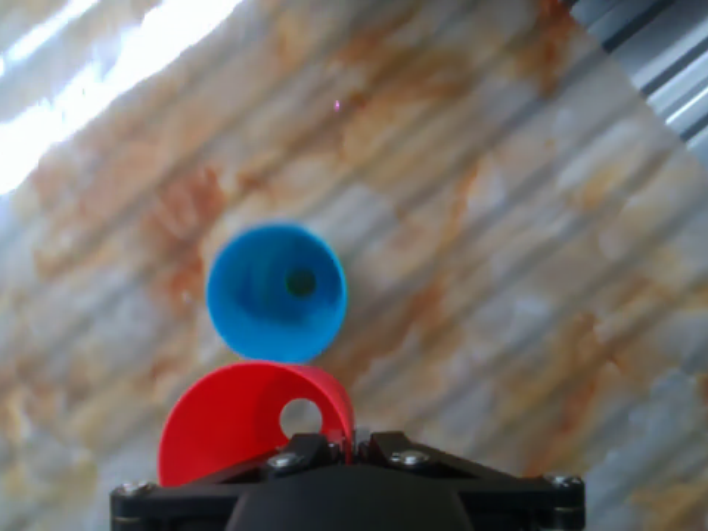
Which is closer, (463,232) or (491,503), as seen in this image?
(491,503)

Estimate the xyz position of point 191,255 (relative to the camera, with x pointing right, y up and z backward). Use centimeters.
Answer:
(-11.3, 0.7, -46.2)

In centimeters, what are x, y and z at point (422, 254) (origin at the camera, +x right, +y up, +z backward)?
(4.7, 0.8, -45.3)

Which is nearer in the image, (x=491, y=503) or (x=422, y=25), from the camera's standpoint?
(x=491, y=503)

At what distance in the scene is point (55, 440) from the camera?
18.63 inches

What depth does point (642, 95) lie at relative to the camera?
44.0 cm

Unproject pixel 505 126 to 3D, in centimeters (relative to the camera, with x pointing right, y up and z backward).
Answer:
(10.2, 9.4, -44.6)

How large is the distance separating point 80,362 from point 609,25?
42.6 cm

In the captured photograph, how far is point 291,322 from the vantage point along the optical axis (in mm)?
440

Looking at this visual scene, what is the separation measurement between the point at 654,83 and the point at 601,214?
0.09 m

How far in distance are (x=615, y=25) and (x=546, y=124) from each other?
0.256 ft

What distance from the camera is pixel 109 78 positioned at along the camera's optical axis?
18.13 inches

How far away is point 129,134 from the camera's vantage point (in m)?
0.46

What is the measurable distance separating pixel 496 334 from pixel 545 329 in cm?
3.3

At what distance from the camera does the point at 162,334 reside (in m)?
0.47

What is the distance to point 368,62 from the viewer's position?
44.9 cm

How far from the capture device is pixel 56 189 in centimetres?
46.6

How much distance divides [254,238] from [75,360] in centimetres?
18.4

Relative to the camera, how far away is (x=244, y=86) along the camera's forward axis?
0.46 meters

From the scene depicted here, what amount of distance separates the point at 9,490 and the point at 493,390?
0.35m
